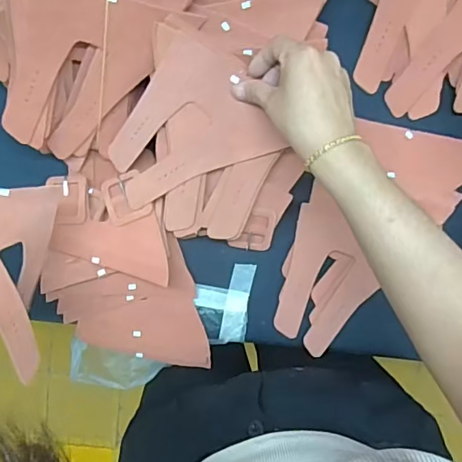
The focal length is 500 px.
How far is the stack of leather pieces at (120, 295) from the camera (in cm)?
54.7
